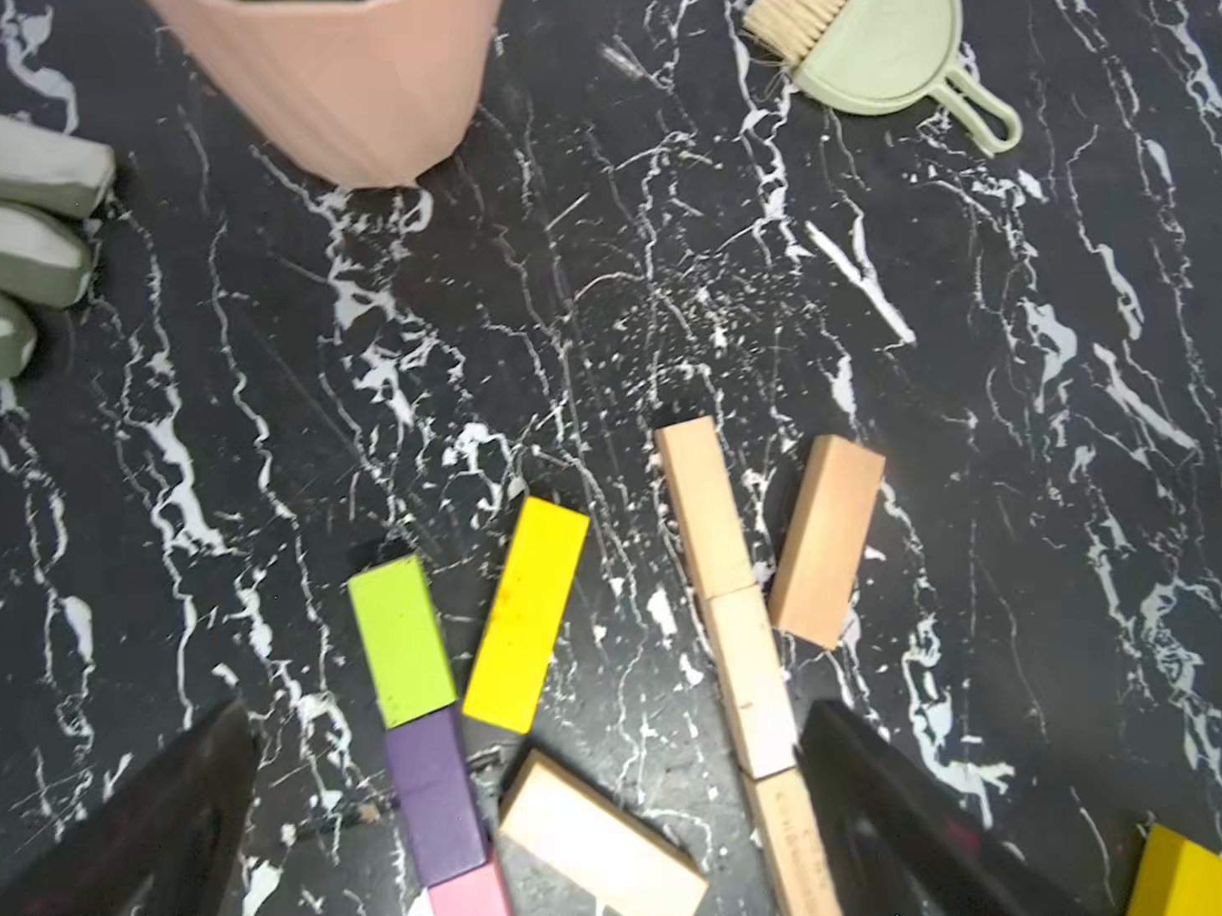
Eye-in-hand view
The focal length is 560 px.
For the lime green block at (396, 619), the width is 3.1cm.
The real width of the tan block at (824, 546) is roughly 3.6cm.
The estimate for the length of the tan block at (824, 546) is 8.9cm.
